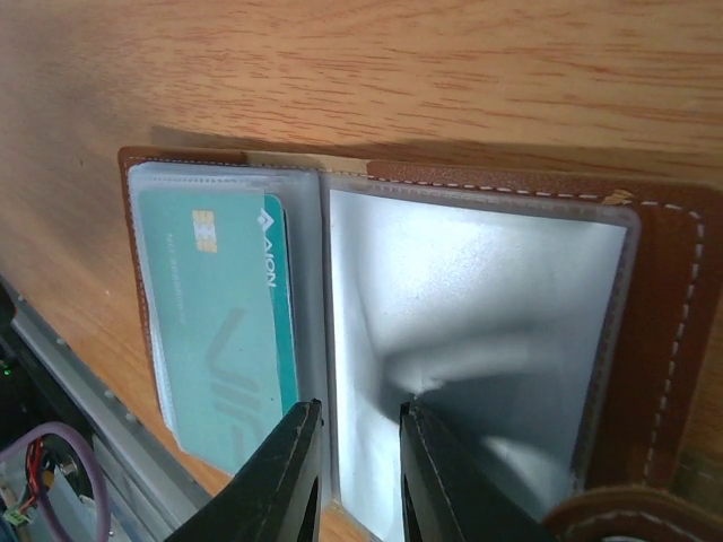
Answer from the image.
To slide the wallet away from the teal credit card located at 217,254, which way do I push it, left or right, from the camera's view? right
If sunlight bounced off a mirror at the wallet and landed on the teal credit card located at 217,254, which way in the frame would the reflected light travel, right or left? left
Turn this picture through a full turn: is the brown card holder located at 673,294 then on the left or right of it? right
